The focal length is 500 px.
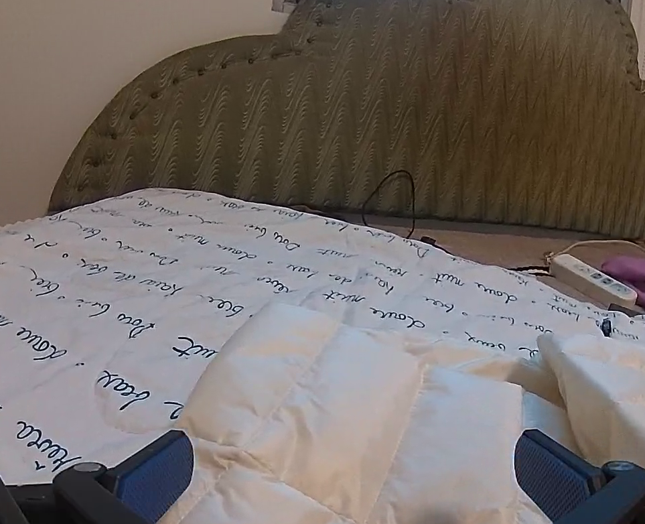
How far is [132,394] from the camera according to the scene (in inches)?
10.09

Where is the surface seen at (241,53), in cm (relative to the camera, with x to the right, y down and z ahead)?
(-14.9, -38.0, 84.9)

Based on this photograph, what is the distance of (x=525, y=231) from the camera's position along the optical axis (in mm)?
1236

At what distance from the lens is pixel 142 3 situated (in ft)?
2.54

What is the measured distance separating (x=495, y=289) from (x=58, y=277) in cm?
43.2

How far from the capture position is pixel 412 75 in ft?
3.25

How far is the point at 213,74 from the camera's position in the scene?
83.9cm

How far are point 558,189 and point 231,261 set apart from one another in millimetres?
1111

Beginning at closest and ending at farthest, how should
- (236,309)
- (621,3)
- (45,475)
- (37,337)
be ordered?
1. (45,475)
2. (37,337)
3. (236,309)
4. (621,3)

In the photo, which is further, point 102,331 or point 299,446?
point 102,331

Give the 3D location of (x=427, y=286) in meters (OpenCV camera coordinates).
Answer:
(0.107, 0.024, 0.503)

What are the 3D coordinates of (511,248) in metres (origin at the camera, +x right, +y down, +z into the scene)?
(0.400, -0.033, 1.015)

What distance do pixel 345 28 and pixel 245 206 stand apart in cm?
47.5

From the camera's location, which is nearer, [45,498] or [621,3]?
[45,498]

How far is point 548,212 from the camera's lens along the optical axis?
1.30 m

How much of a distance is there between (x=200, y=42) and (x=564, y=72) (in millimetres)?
927

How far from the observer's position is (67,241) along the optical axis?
459 mm

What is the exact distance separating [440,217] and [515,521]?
3.336ft

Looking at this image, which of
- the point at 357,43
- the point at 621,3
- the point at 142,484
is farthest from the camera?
the point at 621,3

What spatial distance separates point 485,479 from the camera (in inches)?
7.17

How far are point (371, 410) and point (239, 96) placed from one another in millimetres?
775

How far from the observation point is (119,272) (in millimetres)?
425

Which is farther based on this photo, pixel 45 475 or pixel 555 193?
pixel 555 193
